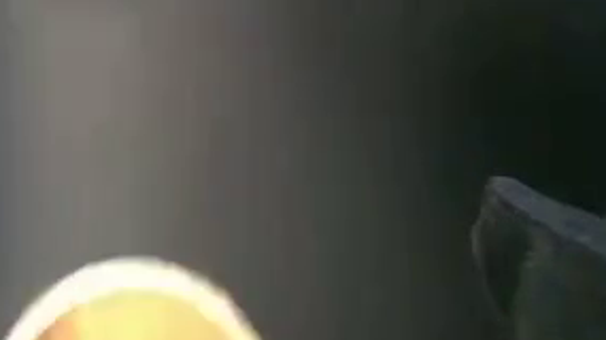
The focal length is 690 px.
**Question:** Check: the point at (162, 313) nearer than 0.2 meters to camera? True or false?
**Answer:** true

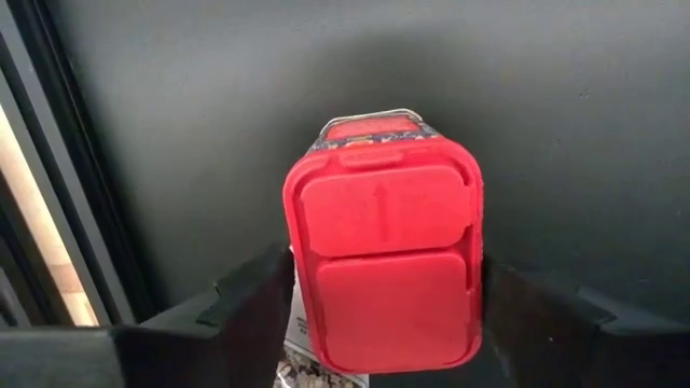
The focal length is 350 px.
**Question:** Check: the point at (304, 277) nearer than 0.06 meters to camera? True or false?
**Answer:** false

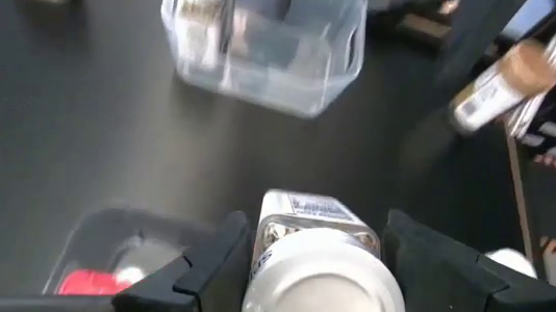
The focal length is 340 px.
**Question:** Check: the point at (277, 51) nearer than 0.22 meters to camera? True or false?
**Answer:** false

